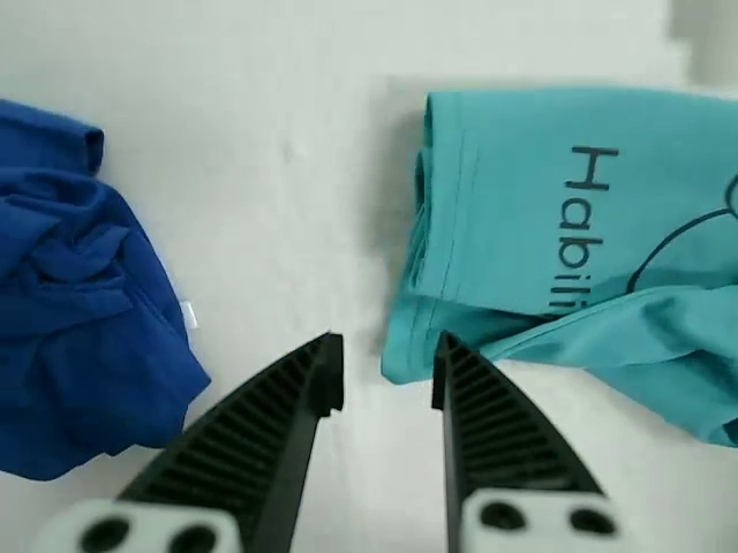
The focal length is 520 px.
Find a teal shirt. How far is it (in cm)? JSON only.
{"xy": [542, 220], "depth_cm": 20.0}
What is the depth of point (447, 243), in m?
0.190
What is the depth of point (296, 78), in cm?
21.9
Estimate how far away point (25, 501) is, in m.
0.274
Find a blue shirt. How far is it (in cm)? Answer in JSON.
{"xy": [81, 300], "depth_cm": 21.3}
